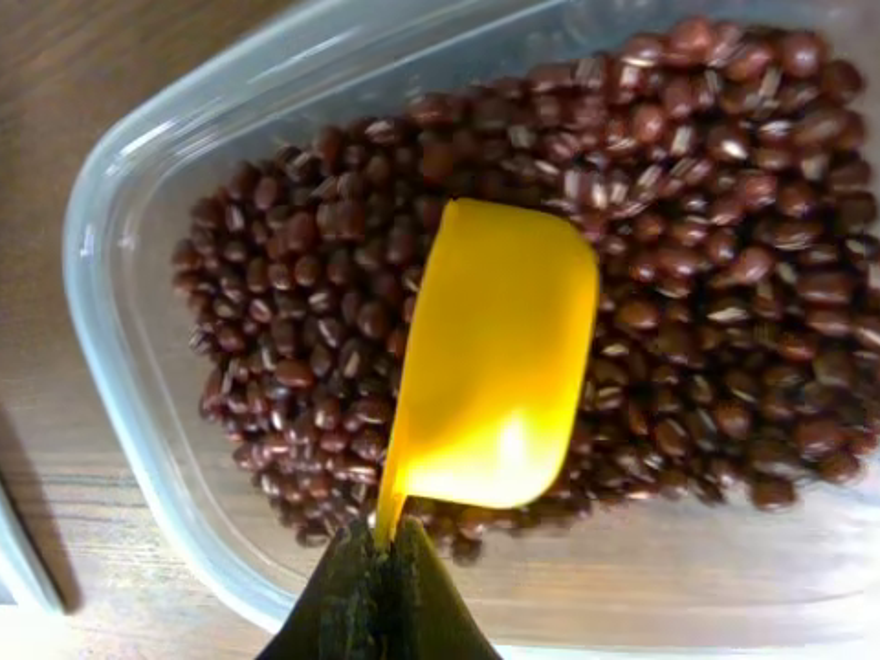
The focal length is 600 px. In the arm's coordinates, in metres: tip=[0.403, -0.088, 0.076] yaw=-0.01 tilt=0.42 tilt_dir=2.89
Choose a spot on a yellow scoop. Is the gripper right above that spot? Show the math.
Yellow scoop: at (497, 347)
Where the gripper would land: (509, 361)
Offset right in the image ≈ 0.011 m, after correcting for the viewing angle (in raw pixels, the point is left of the landing spot)
Offset up in the image ≈ 0.027 m
Image right, in the arm's axes = (cos(yaw), sin(yaw)) = (cos(-0.01), sin(-0.01)) = (1.000, -0.010)
Image up, in the arm's axes = (-sin(yaw), cos(yaw)) = (0.010, 1.000)
Move = offset right × image right + offset up × image up = 0.011 × (1.000, -0.010) + 0.027 × (0.010, 1.000) = (0.011, 0.027) m
Goal = tip + move = (0.403, -0.088) + (0.011, 0.027) = (0.414, -0.061) m
Length of the move = √(0.011² + 0.027²) = 0.029 m
Lined up (within 0.02 m)? 0.029 ≥ 0.02, so no
